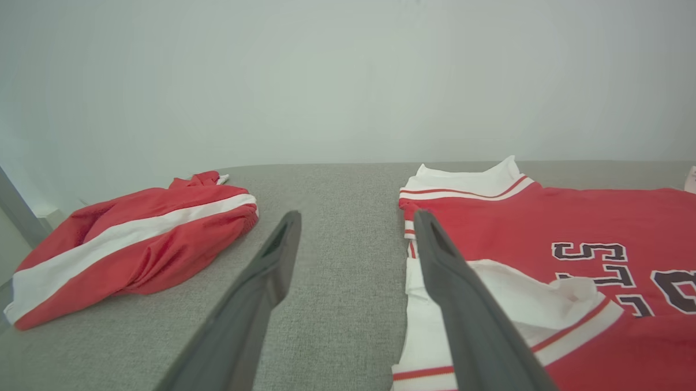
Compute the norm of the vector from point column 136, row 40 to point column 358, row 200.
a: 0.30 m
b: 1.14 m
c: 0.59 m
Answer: c: 0.59 m
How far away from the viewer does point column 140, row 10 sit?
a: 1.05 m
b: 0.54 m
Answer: b: 0.54 m
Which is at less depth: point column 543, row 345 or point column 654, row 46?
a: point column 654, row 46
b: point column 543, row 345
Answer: b: point column 543, row 345
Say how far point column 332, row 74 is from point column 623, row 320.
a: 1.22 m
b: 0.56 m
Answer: b: 0.56 m
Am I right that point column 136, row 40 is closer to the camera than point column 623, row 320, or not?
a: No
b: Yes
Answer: a: No
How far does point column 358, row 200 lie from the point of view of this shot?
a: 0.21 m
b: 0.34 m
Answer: b: 0.34 m
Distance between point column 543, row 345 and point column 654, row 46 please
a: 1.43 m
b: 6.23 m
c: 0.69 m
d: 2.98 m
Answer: c: 0.69 m
